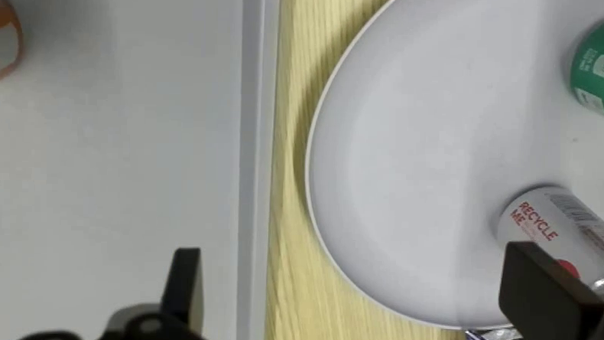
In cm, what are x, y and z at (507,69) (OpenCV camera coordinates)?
(12.2, -6.0, 35.4)

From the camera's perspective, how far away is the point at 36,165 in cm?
33.9

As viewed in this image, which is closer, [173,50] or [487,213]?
[173,50]

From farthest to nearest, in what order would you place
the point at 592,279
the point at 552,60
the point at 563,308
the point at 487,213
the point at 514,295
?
1. the point at 487,213
2. the point at 552,60
3. the point at 592,279
4. the point at 514,295
5. the point at 563,308

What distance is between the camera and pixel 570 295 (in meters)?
0.13

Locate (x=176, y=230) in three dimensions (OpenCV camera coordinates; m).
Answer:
(-0.085, 0.041, 0.369)

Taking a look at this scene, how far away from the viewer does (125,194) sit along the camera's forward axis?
0.35m

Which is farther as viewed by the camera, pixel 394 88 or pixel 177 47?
pixel 394 88

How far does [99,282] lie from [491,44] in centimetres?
29.7

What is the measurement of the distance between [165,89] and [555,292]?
0.25m

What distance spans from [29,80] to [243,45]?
128mm

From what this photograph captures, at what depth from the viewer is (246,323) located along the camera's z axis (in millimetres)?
395

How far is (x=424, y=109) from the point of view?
0.36 metres

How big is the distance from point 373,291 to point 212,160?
0.485 ft

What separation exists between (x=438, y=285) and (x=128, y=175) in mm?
232

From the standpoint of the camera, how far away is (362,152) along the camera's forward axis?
363 mm

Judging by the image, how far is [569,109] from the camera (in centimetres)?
37.1

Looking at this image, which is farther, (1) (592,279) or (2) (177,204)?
(2) (177,204)

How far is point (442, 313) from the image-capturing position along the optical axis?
0.41 m

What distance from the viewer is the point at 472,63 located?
35.0 centimetres

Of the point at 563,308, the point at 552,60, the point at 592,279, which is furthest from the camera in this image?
the point at 552,60

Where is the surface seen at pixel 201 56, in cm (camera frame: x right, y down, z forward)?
(-5.9, -6.6, 32.7)

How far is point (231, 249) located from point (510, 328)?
0.22 metres
